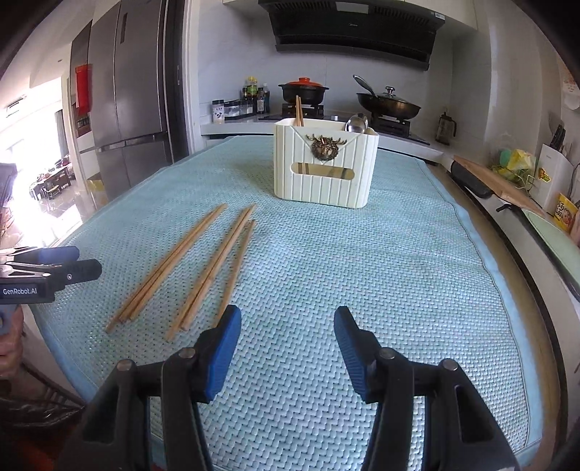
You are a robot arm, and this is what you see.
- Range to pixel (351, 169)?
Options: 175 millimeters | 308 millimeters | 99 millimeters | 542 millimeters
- 308 millimeters
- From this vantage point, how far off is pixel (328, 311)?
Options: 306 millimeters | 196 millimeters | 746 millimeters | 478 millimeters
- 196 millimeters
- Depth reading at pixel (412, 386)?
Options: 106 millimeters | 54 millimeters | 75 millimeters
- 54 millimeters
